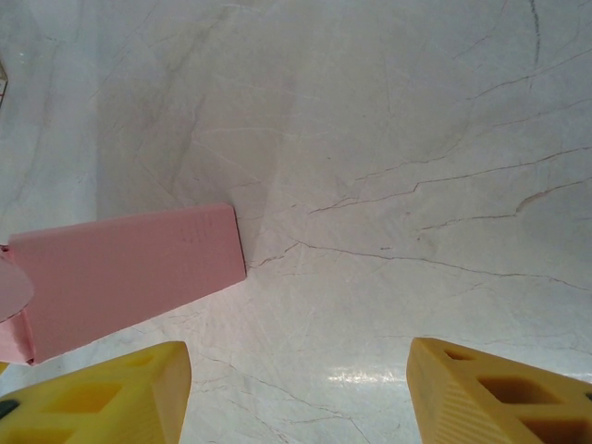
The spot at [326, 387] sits 6.9 inches from the camera.
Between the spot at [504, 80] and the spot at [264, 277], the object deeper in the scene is the spot at [264, 277].
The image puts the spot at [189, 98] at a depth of 8.0 inches.
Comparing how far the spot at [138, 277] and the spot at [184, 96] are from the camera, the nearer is the spot at [138, 277].
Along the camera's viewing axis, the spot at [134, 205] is 9.8 inches out.
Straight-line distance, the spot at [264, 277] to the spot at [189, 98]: 4.3 inches.
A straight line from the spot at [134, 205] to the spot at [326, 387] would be 6.7 inches long.
